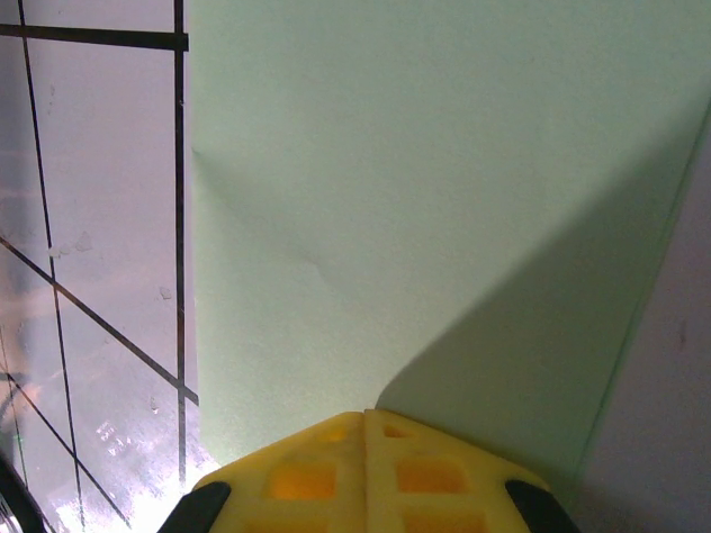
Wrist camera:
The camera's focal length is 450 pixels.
**Question:** Tell me if the paper at 423,188 is nearer to the camera than 10 centimeters. (Y/N)
**Answer:** Y

**Question:** please estimate depth for the point at 99,332
Answer in centimeters. Use a full sentence.
**Answer:** Along the camera's viewing axis, the point at 99,332 is 17.5 centimeters out.

**Question:** Tell me the distance from the viewpoint to the point at 353,55. Answer in centimeters. Use a full sentence.
**Answer:** From the lens, the point at 353,55 is about 7.8 centimeters away.

**Question:** Tell me the distance between the camera and the point at 579,452. Answer in centimeters. Use a full sentence.
**Answer:** By my estimate, the point at 579,452 is 6.7 centimeters from the camera.

**Question:** Checking: how far is the point at 708,296 from my camera right now (centimeters)? Use a full sentence.
**Answer:** The distance from the camera to the point at 708,296 comes out to 5.4 centimeters.

**Question:** How far is the point at 252,385 away from the point at 99,332 (centimeters)? Use a full sentence.
**Answer:** Between the point at 252,385 and the point at 99,332, the distance is 9.4 centimeters.

**Question:** I need to know: is the point at 252,385 nearer the camera than the point at 585,240 is? (Y/N)
**Answer:** N

**Question:** Depth estimate for the point at 32,50, please. Answer in centimeters. Tell me briefly.
**Answer:** The depth at the point at 32,50 is 15.9 centimeters.

